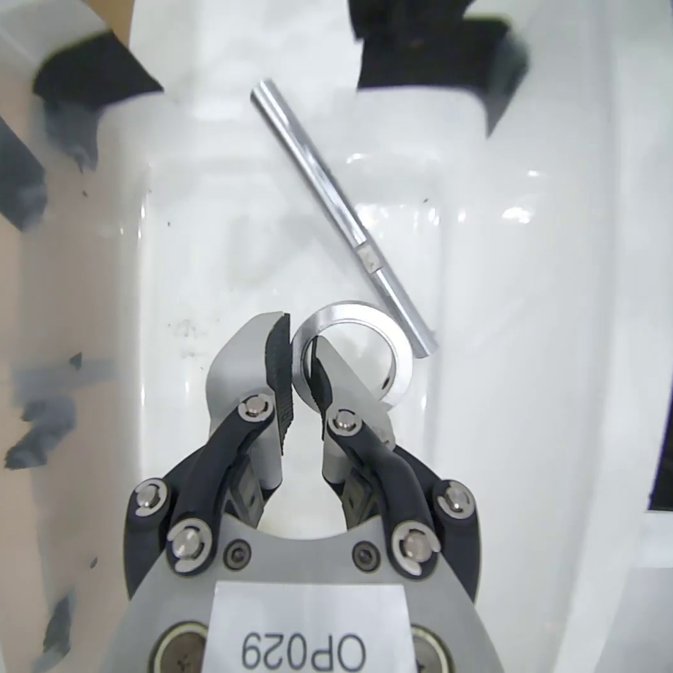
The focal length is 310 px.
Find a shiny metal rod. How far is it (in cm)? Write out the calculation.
Pixel: (264, 97)
Edges: (258, 84), (431, 354)
Apparent size = sqrt((431 - 258)^2 + (354 - 84)^2) = 321 px
Real size ≈ 17.2 cm
Depth = focal length * real size / apparent size = 310 * 17.2 / 321 = 16.6 cm
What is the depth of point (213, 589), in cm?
5.5
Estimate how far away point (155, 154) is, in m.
0.176
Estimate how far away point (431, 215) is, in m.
0.166
